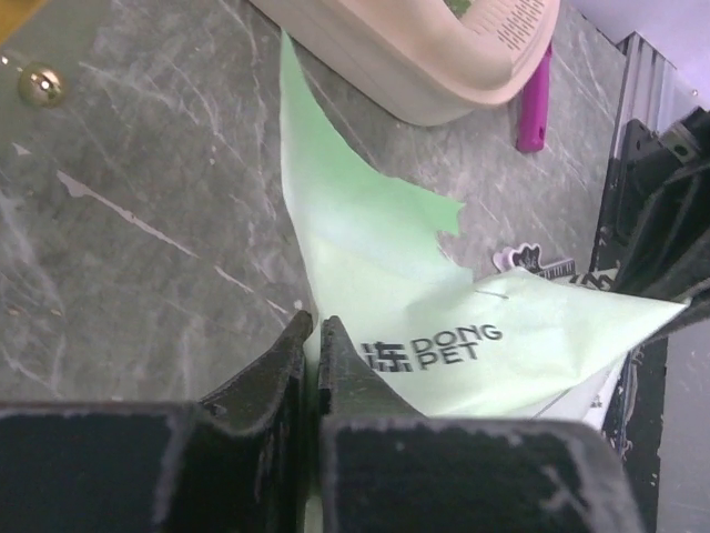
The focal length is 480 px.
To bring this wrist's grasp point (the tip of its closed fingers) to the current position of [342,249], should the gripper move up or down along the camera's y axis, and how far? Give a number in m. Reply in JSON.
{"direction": "up", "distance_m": 0.024}

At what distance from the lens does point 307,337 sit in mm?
123

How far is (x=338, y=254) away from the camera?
16.1 cm

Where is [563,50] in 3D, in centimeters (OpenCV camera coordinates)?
(26.5, -27.5, 61.6)

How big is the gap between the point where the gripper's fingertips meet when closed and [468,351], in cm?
5.0

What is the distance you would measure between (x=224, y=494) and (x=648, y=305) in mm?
175

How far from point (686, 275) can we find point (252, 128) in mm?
300

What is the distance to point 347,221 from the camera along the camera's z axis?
0.166m

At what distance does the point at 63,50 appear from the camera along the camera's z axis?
26.4 cm

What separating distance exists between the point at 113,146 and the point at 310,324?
9.99 inches

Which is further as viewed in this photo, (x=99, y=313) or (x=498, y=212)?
(x=498, y=212)

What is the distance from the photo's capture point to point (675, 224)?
190 mm

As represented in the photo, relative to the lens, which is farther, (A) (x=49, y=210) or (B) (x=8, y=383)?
(A) (x=49, y=210)

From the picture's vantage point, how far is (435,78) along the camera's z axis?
358 mm

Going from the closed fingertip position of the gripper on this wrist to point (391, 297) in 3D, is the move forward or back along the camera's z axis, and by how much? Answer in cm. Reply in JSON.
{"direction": "forward", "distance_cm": 2.2}

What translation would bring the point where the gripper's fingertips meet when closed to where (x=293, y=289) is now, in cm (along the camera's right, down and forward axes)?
(-3.4, -0.2, 19.4)

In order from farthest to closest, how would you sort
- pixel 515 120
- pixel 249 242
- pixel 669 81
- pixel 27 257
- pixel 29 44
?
pixel 669 81
pixel 515 120
pixel 249 242
pixel 27 257
pixel 29 44

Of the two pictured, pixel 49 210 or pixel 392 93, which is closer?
pixel 49 210

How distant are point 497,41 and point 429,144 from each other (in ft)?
0.335

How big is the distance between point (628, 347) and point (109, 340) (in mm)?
265

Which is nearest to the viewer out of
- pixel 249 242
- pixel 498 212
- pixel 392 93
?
pixel 249 242

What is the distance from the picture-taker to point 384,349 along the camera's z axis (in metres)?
0.158

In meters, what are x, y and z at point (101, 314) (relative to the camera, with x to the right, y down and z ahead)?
(-0.152, 0.029, 0.281)

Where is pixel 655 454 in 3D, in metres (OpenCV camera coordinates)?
(0.284, 0.178, 0.456)

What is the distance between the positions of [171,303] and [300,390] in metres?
0.238

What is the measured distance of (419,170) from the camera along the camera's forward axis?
435mm

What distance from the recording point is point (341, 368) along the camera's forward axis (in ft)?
0.328
